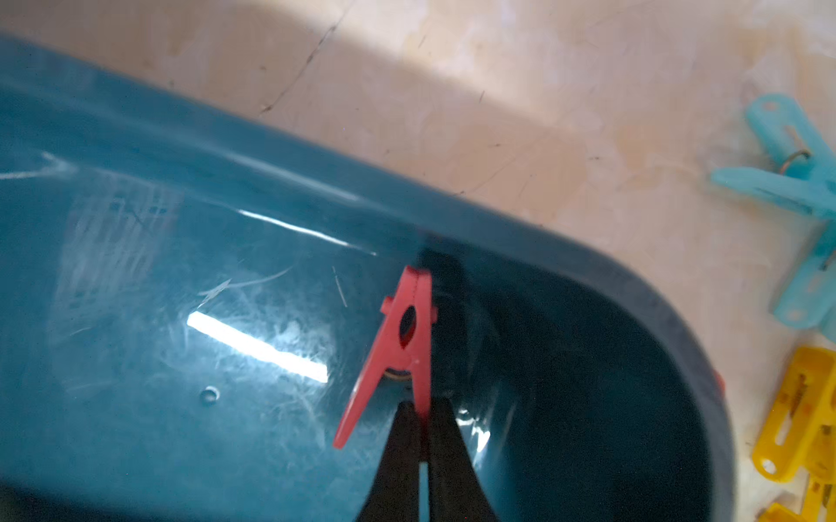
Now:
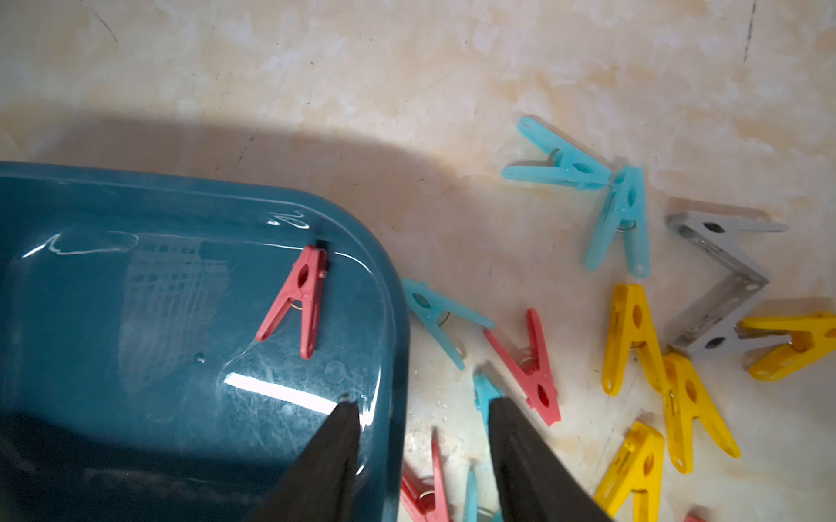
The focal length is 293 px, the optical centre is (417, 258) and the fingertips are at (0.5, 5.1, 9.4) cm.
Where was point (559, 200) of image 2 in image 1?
[766, 224]
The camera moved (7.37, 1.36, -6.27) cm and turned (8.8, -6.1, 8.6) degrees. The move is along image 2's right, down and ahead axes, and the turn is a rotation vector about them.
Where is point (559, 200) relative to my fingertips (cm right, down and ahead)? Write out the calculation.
In image 1: (766, 224)
Lens distortion: small
Corrected for the turn = (766, 224) rotated by (-8.8, 6.1, -8.6) degrees = (836, 207)
Disparity in x = 836 − 559 = 277 px
Pixels from centre = 836 − 417 = 419 px
Depth = (focal length × move right − pixels from centre × move ahead) ÷ disparity = (293 × 7.37 − 419 × (-6.27)) ÷ 277 = (2159.41 − (-2627.13)) ÷ 277 = 4786.54 ÷ 277 = 17.3 cm
Right of the camera ≈ 8.4 cm
Down from the camera ≈ -3.2 cm
Offset = (right, down, depth) − fingertips = (8.4, -3.2, 17.3) − (0.5, 5.1, 9.4) = (7.9, -8.3, 7.9) cm
Would the fingertips close on that exact spot? no
